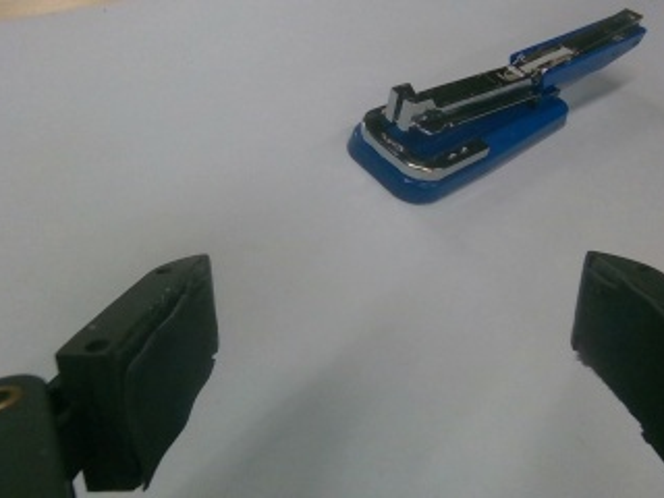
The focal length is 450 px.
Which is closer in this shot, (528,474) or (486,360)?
(528,474)

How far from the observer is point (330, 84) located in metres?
0.27

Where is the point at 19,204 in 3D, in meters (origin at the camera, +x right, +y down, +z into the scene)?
(-0.128, -0.018, 0.190)

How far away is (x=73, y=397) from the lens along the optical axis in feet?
0.21

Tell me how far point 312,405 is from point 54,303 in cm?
9.8

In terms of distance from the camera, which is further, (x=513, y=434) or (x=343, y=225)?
(x=343, y=225)

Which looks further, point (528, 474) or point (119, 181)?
point (119, 181)

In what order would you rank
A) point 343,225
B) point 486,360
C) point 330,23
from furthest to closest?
point 330,23, point 343,225, point 486,360

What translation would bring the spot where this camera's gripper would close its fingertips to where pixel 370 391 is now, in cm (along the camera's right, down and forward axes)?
(-0.1, 4.0, 3.8)

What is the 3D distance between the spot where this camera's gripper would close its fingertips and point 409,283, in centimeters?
7.0

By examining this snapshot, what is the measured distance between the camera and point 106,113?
0.763 feet

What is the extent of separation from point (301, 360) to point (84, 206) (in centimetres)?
11.5

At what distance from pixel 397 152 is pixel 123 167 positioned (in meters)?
0.13

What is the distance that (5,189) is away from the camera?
195 millimetres

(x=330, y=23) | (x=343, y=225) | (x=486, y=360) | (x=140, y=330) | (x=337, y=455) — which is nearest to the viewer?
(x=140, y=330)

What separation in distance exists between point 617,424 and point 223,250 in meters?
0.16

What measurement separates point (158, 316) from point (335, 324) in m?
0.10

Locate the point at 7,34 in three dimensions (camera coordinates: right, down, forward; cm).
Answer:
(-19.1, -12.6, 27.2)

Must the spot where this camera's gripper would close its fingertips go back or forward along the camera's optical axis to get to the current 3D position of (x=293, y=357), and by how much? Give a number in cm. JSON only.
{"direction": "forward", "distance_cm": 4.4}

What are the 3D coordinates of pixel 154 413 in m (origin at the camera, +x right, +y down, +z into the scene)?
(-0.028, 0.026, 0.071)

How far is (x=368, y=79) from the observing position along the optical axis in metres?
0.28

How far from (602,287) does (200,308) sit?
0.08 meters

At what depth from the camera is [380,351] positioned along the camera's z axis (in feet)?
0.53

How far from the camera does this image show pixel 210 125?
23.3cm

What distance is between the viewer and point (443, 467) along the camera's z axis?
0.14m

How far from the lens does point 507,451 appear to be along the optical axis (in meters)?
0.14

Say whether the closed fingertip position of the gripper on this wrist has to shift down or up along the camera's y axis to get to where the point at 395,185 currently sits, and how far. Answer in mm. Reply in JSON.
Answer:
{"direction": "up", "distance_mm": 37}
